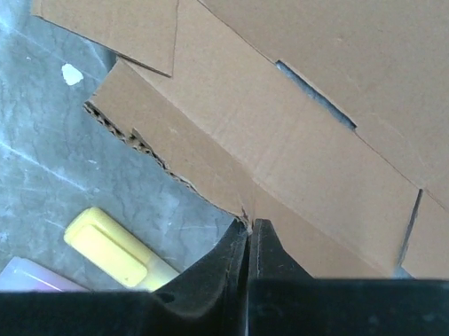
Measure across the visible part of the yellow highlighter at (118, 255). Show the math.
Actual span ≈ 2.2 cm
Edges: (105, 271), (133, 237)
Span in pixels = √((133 - 105)² + (271 - 237)²) = 44 px
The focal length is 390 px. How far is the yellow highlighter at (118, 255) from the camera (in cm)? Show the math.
Distance from the camera = focal length × actual span / span in pixels = 390 × 2.2 / 44 = 19.5 cm
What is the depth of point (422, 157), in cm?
23.6
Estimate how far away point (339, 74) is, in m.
0.212
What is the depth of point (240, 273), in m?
0.091
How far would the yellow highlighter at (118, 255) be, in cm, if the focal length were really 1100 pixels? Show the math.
Distance from the camera = focal length × actual span / span in pixels = 1100 × 2.2 / 44 = 55.0 cm
